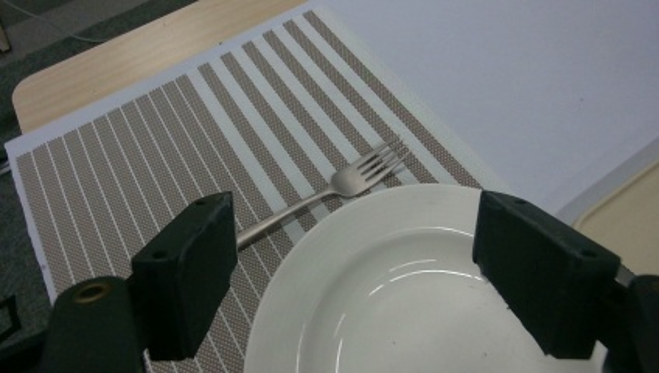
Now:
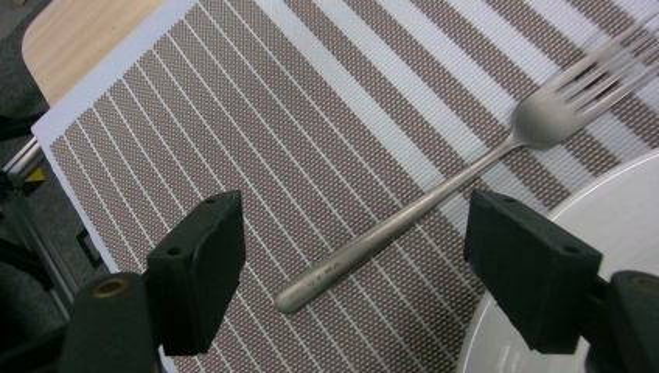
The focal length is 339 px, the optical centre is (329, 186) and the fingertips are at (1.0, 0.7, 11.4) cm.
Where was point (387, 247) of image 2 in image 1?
[246, 248]
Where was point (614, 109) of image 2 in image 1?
[385, 181]
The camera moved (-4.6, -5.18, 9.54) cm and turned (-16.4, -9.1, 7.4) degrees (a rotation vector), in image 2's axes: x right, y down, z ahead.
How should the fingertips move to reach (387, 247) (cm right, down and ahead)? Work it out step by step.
Same point in image 1: (246, 248)
Lens distortion: small
Without the rotation = (246, 248) rotated by (16.4, 9.1, -7.4) degrees = (304, 156)
Shift in y = 156 - 247 = -91 px
Pixels from centre = 156 - 186 = -30 px
Depth = (focal length × move down - pixels from centre × move ahead) / shift = (339 × (-5.18) - (-30) × 9.54) / (-91) = (-1756.02 - (-286.2)) / (-91) = -1469.82 / (-91) = 16.2 cm
Right of the camera = (x - centre x) × depth / focal length = (387 - 329) × 16.2 / 339 = 2.8 cm
Down from the camera = (y - centre y) × depth / focal length = (247 - 186) × 16.2 / 339 = 2.9 cm
From the fingertips = (right, down, depth) - fingertips = (2.8, 2.9, 16.2) - (1.0, 0.7, 11.4) = (1.8, 2.2, 4.8) cm
Between the fingers? no
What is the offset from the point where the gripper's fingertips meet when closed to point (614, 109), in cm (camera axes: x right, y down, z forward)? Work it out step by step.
Same point in image 1: (385, 181)
Lens distortion: small
Without the rotation = (385, 181) rotated by (16.4, 9.1, -7.4) degrees = (439, 67)
Shift in x = 439 - 614 = -175 px
Pixels from centre = 439 - 329 = 110 px
Depth = (focal length × move right - pixels from centre × move ahead) / shift = (339 × (-4.6) - 110 × 9.54) / (-175) = (-1559.4 - 1049.4) / (-175) = -2608.8 / (-175) = 14.9 cm
Right of the camera ≈ 12.7 cm
Down from the camera ≈ -3.4 cm
From the fingertips = (right, down, depth) - fingertips = (12.7, -3.4, 14.9) - (1.0, 0.7, 11.4) = (11.7, -4.1, 3.5) cm
Between the fingers? no
